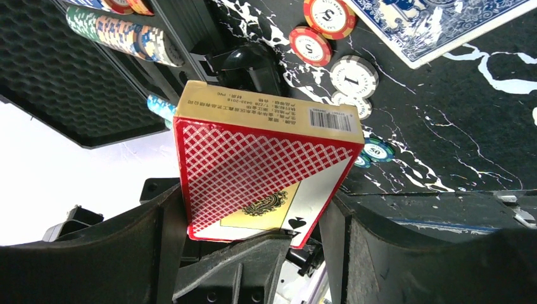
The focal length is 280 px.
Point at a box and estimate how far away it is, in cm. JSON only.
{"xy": [269, 148], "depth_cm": 9.7}
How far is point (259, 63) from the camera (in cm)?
26.1
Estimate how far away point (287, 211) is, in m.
0.128
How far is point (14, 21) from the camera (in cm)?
35.5
